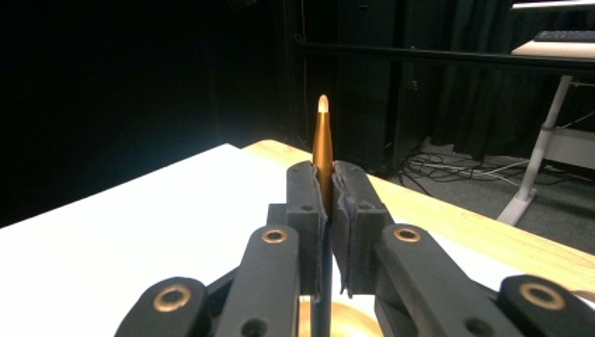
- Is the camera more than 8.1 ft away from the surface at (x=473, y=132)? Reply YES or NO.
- NO
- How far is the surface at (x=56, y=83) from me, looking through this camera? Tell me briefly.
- Depth: 2.5 ft.
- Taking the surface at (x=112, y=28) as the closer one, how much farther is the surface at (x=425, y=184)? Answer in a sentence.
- That's about 3.0 ft.
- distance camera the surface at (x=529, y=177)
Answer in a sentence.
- It's 4.6 ft away.
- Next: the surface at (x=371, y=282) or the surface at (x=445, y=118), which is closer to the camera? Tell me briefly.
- Looks like the surface at (x=371, y=282).
